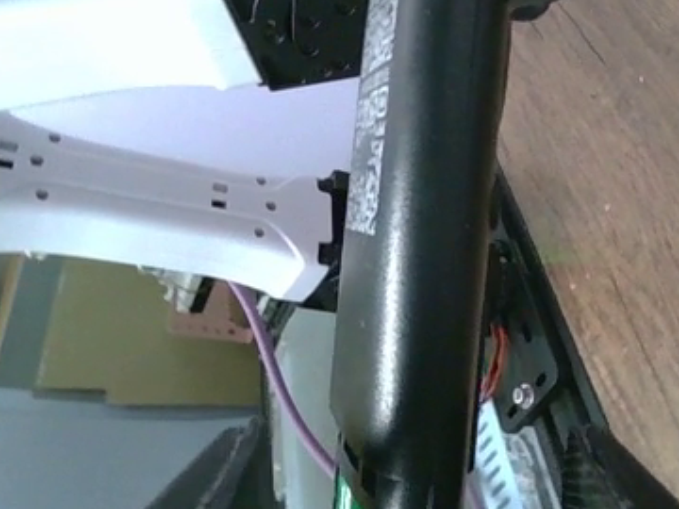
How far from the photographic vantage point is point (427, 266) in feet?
0.273

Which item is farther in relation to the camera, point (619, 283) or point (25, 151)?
point (619, 283)

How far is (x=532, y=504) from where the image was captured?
0.228 feet

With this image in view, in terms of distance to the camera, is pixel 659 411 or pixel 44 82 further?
pixel 659 411

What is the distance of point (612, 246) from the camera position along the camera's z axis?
0.419 meters

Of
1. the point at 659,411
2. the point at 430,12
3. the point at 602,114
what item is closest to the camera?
the point at 430,12

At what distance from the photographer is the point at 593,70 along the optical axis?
463mm

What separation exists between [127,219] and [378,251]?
327mm

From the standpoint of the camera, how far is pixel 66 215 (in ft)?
1.263

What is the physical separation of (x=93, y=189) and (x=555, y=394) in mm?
286

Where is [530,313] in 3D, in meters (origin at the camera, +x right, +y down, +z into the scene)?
(0.124, 0.038, 0.467)

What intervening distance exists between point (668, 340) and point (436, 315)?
1.074 feet

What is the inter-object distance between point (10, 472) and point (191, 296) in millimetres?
1666

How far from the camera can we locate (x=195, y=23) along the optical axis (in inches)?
10.63

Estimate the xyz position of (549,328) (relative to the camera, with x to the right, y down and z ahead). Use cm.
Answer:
(13.2, 4.7, 45.3)

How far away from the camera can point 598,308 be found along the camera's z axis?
422mm

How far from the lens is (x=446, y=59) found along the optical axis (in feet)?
0.268

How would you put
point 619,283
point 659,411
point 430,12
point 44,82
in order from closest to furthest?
point 430,12 < point 44,82 < point 659,411 < point 619,283

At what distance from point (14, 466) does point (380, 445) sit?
304.9 centimetres

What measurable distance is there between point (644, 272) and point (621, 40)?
155 millimetres

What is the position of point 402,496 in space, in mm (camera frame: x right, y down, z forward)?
(7, 27, 85)

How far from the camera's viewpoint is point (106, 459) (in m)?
2.912

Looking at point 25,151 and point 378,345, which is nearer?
point 378,345
